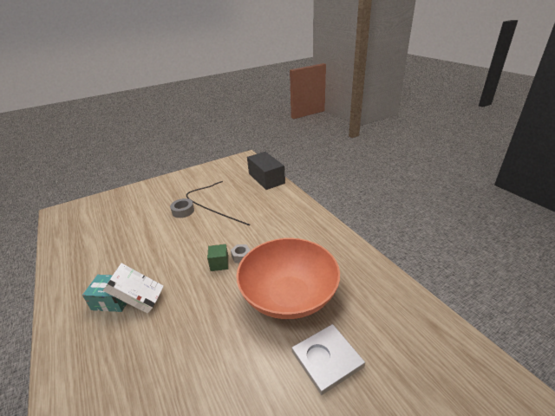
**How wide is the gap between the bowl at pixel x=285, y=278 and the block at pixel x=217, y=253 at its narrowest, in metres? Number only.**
0.044

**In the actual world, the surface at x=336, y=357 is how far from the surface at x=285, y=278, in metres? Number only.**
0.162

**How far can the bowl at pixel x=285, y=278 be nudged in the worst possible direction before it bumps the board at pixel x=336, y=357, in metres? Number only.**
0.026

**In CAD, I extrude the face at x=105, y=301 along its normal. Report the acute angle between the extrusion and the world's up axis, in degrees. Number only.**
90

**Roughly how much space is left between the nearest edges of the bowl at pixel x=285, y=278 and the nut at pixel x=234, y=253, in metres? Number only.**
0.036

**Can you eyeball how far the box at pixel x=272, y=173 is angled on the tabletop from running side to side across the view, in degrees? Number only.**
60

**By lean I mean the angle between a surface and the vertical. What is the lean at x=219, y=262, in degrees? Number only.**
0

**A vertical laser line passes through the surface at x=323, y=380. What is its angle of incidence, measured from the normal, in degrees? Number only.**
0

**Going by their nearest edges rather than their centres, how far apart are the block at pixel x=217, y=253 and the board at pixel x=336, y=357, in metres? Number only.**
0.194

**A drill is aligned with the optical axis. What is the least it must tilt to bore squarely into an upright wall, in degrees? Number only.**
35

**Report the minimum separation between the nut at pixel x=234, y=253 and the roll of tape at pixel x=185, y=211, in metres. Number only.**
0.171

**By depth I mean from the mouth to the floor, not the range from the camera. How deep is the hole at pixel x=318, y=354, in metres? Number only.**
0.007

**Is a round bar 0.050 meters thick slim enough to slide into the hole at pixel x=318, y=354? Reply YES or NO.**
NO.

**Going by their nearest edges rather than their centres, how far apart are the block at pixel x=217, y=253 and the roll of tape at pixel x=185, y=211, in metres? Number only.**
0.157

